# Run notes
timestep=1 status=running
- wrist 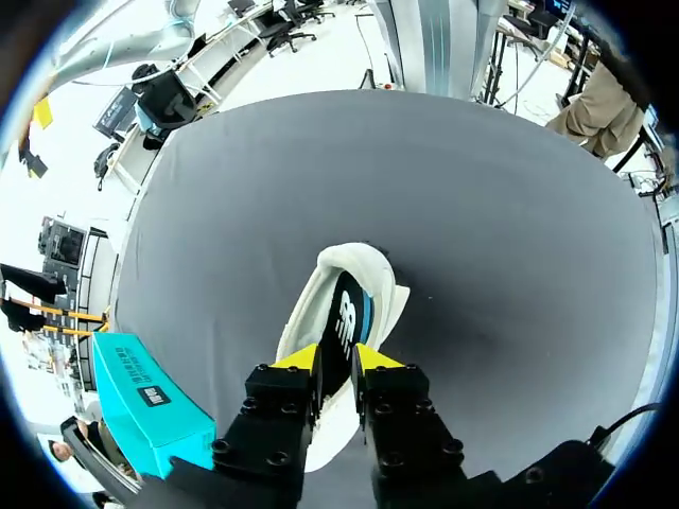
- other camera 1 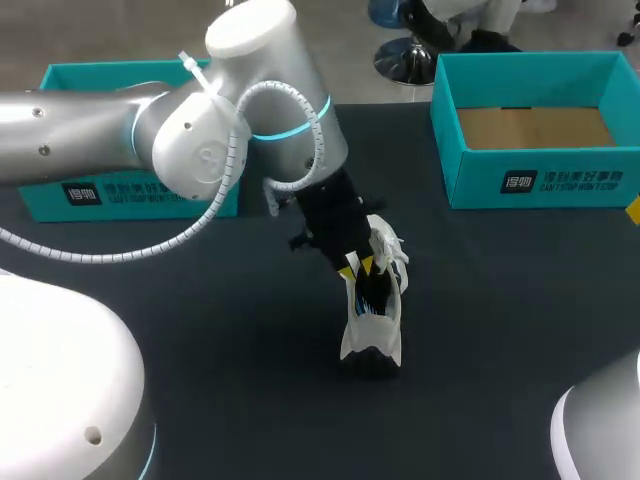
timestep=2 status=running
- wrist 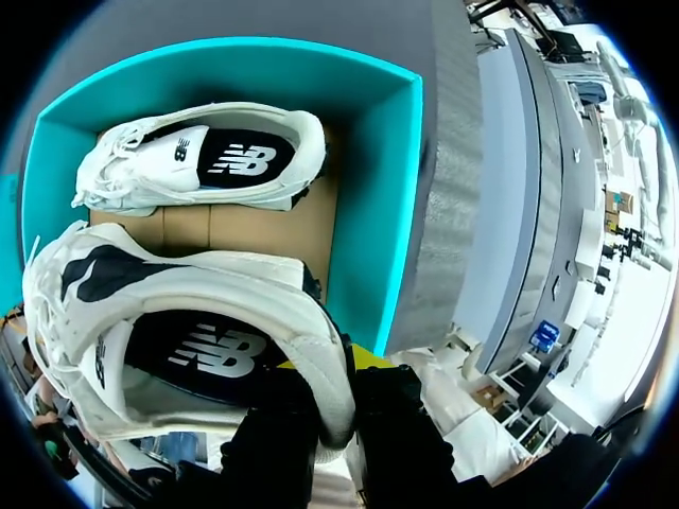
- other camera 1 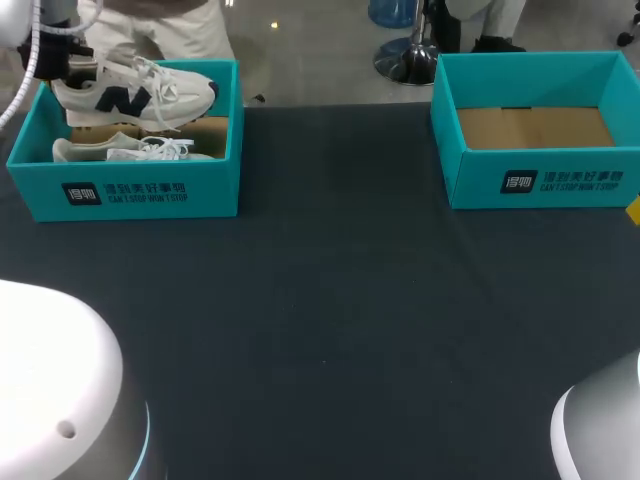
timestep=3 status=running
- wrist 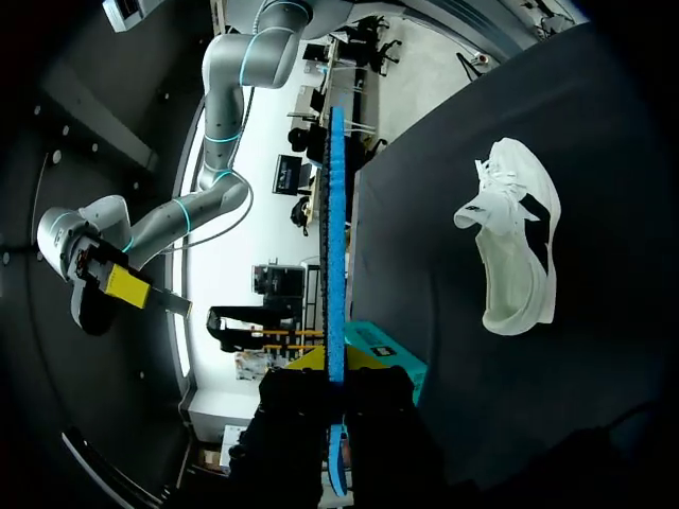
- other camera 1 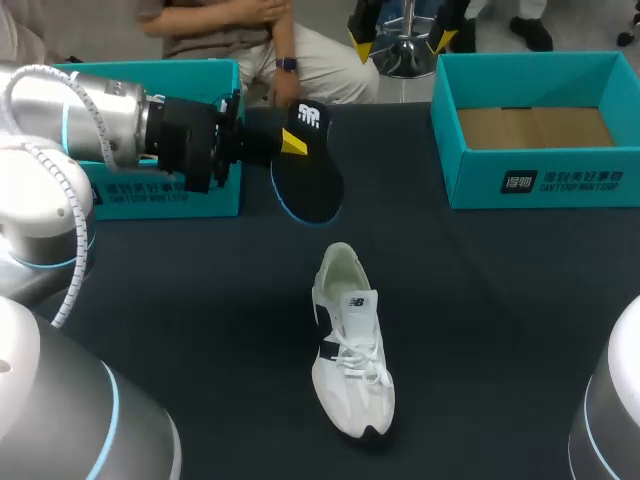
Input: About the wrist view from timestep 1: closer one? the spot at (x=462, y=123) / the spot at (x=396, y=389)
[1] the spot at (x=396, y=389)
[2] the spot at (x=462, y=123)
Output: [1] the spot at (x=396, y=389)
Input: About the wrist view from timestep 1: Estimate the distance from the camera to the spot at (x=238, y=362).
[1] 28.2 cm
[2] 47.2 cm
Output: [1] 28.2 cm
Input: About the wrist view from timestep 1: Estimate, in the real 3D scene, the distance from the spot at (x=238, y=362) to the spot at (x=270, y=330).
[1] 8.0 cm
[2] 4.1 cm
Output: [1] 8.0 cm
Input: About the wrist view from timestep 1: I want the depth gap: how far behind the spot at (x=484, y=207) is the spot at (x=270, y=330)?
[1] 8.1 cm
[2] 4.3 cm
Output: [2] 4.3 cm
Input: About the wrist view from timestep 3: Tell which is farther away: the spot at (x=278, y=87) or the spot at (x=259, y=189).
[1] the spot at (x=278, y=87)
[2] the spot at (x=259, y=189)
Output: [2] the spot at (x=259, y=189)
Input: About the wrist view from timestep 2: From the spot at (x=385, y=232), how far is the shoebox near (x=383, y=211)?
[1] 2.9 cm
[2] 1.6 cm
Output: [2] 1.6 cm
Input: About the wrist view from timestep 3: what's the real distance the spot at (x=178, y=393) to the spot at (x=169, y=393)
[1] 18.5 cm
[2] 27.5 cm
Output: [1] 18.5 cm
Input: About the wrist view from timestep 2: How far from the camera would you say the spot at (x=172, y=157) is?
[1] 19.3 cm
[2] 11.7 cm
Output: [2] 11.7 cm
